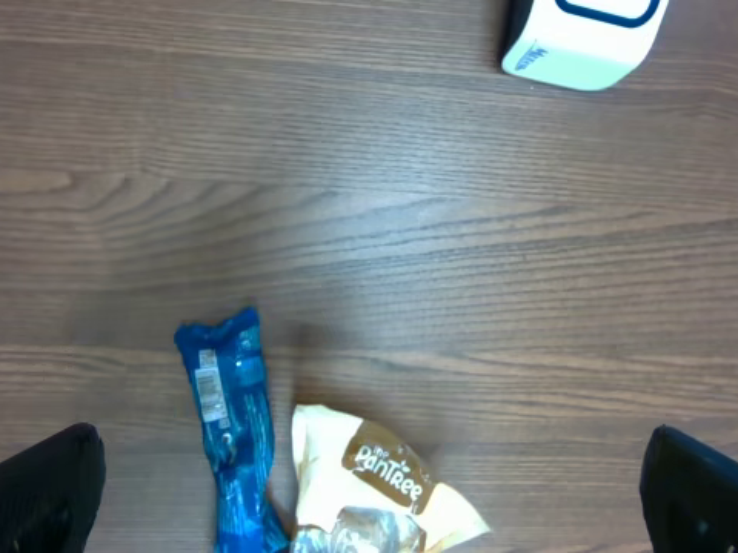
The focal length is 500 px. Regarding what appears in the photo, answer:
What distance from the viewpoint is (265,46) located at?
14.23 inches

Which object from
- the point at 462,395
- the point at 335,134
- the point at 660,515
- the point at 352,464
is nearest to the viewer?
the point at 660,515

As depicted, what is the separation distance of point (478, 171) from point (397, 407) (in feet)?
0.638

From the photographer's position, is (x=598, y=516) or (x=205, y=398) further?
(x=598, y=516)

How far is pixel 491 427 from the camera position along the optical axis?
400mm

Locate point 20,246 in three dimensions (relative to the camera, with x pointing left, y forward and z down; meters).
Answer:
(0.245, 0.351, -0.021)

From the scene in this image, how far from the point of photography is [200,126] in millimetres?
360

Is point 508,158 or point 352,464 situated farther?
point 508,158

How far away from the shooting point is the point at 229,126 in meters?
0.362

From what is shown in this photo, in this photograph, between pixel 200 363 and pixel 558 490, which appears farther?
pixel 558 490

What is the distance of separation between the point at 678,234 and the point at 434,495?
289mm

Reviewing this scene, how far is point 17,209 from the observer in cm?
34.9

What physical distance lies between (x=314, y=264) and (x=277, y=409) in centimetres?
11.3

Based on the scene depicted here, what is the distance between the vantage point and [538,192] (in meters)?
0.391

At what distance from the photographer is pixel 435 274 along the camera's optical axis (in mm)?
386

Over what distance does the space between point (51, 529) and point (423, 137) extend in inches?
13.60

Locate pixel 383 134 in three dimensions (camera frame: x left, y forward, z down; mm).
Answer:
(-11, 375, -107)

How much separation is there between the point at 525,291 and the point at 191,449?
11.18 inches

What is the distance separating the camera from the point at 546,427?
1.331 feet

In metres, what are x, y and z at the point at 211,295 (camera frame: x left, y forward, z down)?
(0.116, 0.368, 0.014)

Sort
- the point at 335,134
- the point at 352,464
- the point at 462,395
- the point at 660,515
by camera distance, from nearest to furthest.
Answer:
the point at 660,515 < the point at 352,464 < the point at 335,134 < the point at 462,395

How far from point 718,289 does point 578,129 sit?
0.602 feet

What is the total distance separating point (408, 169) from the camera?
37.9cm
